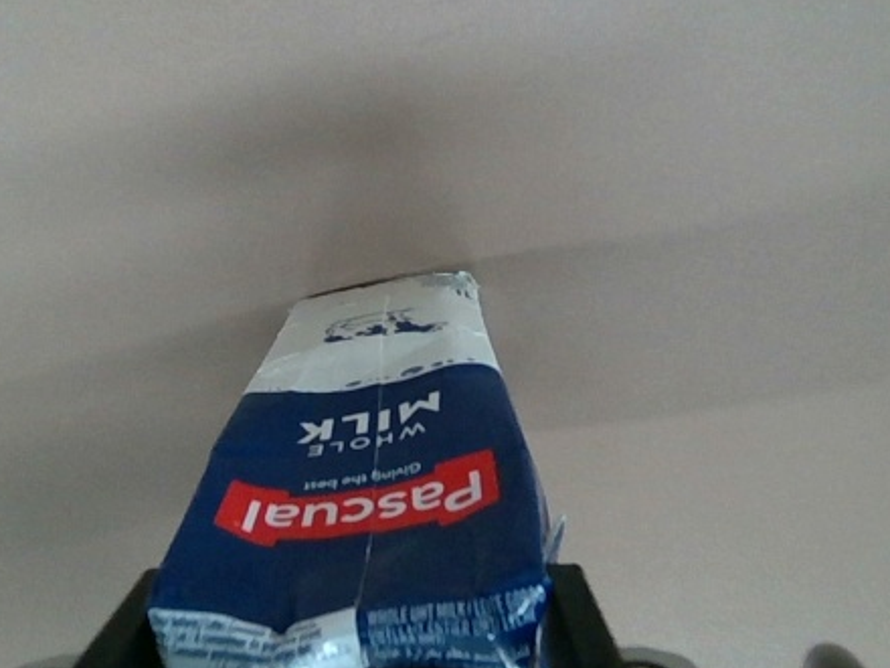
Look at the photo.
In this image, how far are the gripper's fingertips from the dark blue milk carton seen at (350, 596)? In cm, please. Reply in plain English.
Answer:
The gap from the gripper tips to the dark blue milk carton is around 2 cm.
